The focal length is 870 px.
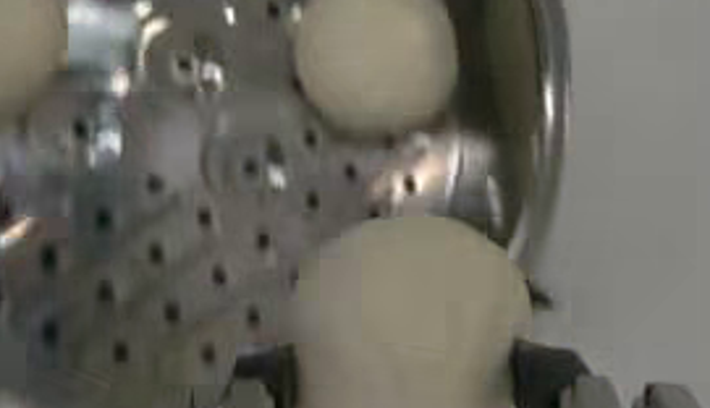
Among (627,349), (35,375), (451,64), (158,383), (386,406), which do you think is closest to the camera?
(386,406)

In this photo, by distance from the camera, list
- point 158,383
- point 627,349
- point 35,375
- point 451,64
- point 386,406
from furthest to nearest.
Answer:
point 627,349
point 451,64
point 158,383
point 35,375
point 386,406

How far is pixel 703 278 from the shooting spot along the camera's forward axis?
50.7 cm

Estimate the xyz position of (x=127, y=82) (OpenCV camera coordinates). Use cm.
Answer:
(-9.3, -5.0, 35.1)

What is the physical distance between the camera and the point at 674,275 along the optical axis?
0.52 metres

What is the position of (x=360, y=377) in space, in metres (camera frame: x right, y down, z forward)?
(0.001, 0.044, 0.221)

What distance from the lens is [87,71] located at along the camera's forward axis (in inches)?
13.55

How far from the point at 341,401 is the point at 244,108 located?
0.18 metres

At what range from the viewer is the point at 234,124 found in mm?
371

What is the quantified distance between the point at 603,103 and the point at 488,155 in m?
0.25

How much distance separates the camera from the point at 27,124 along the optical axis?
33.1 cm

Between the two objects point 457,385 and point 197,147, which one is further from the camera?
point 197,147

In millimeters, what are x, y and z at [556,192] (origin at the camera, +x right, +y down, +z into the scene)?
(86, -5, 365)

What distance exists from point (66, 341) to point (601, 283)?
1.195ft

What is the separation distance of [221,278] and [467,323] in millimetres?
160

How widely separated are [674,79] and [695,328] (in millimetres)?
165

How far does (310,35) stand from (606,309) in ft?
0.98

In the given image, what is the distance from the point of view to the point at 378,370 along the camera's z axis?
0.22m

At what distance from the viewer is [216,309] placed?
0.36 meters

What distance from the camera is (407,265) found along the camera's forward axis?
23.3 cm

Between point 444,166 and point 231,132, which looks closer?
point 231,132

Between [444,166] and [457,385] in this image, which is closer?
[457,385]

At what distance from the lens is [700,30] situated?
55.1 centimetres
